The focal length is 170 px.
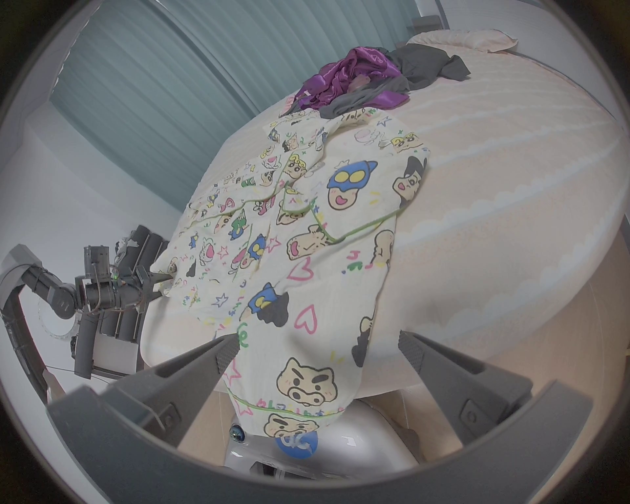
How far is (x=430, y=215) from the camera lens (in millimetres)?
127

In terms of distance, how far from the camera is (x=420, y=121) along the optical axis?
189 mm

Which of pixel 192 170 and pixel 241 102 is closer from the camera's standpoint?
pixel 241 102

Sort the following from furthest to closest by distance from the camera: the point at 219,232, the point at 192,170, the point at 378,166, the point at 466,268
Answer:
the point at 192,170 > the point at 219,232 > the point at 378,166 > the point at 466,268

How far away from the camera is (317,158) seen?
0.242 metres

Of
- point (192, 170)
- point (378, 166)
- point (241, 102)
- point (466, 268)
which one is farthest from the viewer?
point (192, 170)

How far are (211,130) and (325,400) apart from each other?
1950mm

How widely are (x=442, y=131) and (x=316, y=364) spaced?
301mm

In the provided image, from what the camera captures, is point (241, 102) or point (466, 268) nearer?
point (466, 268)

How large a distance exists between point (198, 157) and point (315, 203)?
6.523ft

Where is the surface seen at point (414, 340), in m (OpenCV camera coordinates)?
(0.052, 0.046, 0.075)

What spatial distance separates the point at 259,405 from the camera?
11.3 cm

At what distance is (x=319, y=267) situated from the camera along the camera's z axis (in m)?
0.146

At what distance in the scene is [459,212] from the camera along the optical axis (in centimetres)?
11.5

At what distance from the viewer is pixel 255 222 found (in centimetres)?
24.3

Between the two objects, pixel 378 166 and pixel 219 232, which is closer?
pixel 378 166

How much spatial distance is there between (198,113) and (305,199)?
178.0 cm

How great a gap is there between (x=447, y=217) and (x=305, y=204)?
15.3 centimetres

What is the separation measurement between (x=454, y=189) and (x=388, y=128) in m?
0.137

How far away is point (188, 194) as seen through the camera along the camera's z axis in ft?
5.706

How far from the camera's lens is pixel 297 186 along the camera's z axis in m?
0.242

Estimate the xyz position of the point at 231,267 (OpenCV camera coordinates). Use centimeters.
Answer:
(-11.5, 2.2, 22.0)

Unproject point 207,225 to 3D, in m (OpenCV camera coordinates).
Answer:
(-0.227, -0.057, 0.320)
